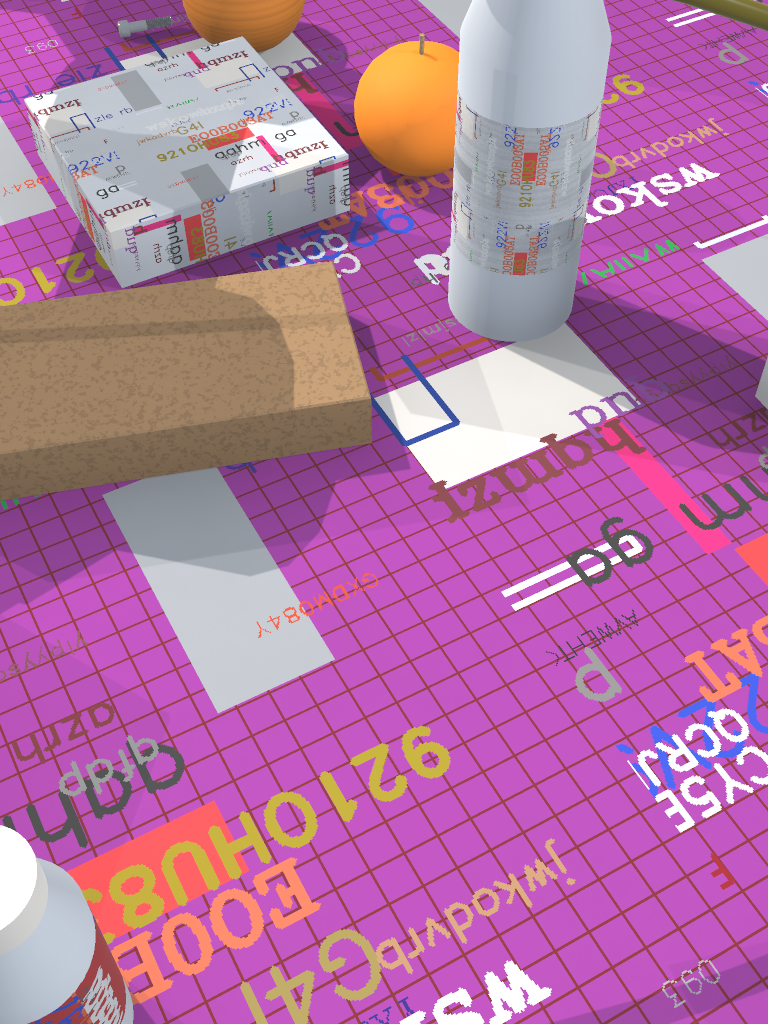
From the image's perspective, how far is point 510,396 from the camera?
1.860 feet

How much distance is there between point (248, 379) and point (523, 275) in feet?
0.430

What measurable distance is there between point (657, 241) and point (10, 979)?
0.468 meters

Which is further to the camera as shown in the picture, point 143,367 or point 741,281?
point 741,281

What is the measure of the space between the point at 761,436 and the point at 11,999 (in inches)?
14.99

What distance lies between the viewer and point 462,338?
0.591m

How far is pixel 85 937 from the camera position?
33.4 centimetres

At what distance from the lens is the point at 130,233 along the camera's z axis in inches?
23.35

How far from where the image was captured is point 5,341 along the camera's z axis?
0.549 meters

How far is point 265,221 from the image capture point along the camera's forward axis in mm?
628

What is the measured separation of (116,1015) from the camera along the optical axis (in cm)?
37.3

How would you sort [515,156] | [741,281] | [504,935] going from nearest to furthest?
1. [504,935]
2. [515,156]
3. [741,281]

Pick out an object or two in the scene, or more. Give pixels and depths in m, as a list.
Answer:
- box [188,158]: 0.622 m

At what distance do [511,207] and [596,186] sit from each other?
15.1cm

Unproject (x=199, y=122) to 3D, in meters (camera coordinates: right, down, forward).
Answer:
(-0.094, -0.198, 0.641)

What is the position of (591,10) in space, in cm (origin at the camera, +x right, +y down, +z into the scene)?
(7.9, -19.0, 47.8)

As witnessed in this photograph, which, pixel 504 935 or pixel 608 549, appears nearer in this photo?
pixel 504 935

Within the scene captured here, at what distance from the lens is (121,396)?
1.730ft
